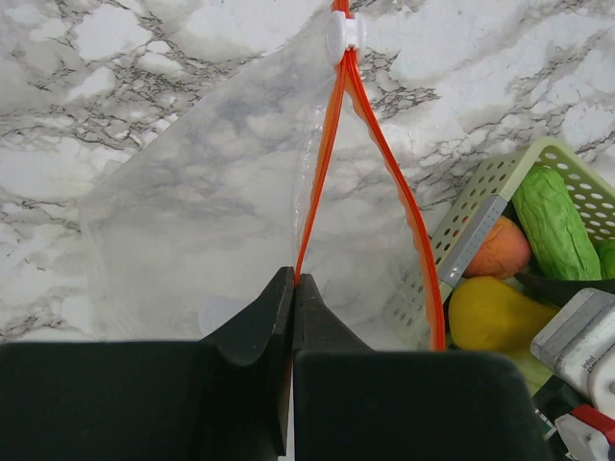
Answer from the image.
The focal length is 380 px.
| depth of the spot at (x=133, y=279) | 32.3 cm |
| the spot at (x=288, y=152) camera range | 33.8 cm |
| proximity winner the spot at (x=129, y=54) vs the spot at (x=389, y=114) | the spot at (x=129, y=54) |
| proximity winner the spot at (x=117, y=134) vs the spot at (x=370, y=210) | the spot at (x=117, y=134) |
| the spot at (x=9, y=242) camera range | 30.2 cm |
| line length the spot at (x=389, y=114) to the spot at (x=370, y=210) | 9.2 cm |
